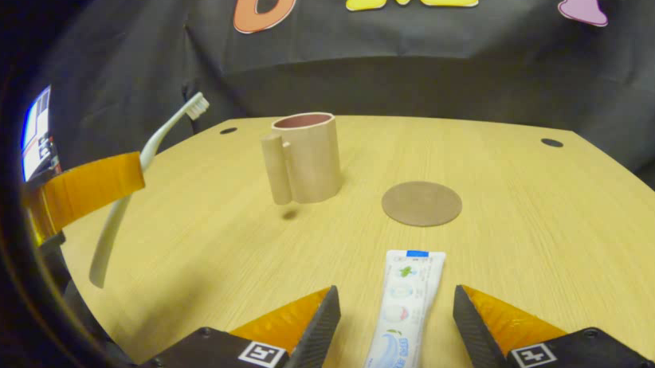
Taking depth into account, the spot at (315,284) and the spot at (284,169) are 0.13 m apart.
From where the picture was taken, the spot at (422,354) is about 0.12 m away.
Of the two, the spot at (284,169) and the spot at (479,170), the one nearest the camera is the spot at (284,169).
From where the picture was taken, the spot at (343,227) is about 0.26 m away.
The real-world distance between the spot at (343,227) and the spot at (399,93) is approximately 0.50 m.
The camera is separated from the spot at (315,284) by 0.20 m.
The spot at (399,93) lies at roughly 0.61 m from the camera.
